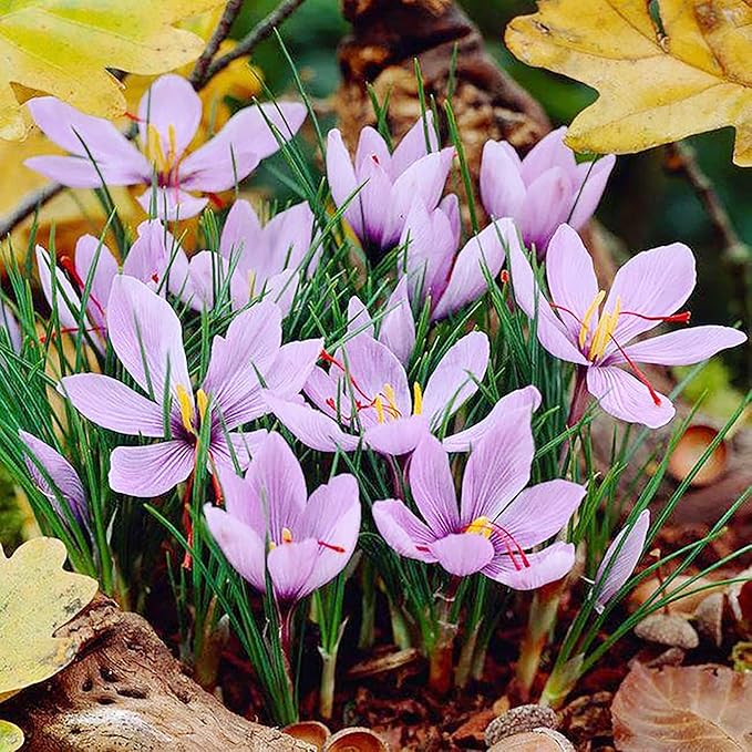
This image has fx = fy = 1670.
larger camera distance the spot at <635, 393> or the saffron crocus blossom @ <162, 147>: The saffron crocus blossom @ <162, 147>.
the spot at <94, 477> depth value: 39.0cm.
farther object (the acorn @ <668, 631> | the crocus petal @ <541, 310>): The acorn.
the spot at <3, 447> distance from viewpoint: 39.6cm.
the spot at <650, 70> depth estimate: 43.9cm.
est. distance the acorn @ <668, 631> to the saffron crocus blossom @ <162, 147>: 19.8cm.
